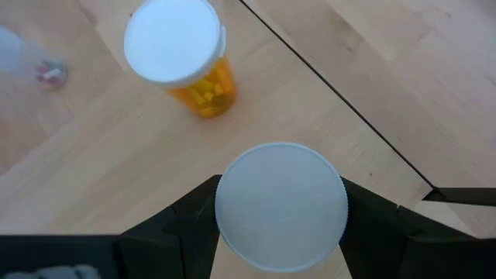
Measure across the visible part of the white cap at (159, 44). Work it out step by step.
True span ≈ 4.6 cm
Opposite edges: (124, 44), (224, 44)
Apparent span = 224 - 124 = 100 px
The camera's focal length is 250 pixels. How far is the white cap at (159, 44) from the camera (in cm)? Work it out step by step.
Depth = focal length * true span / apparent span = 250 * 4.6 / 100 = 11.5 cm
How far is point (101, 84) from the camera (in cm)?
23.9
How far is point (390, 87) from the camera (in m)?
0.21
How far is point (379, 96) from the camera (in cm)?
20.8
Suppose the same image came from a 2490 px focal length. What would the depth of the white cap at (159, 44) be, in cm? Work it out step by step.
Depth = focal length * true span / apparent span = 2490 * 4.6 / 100 = 114.5 cm
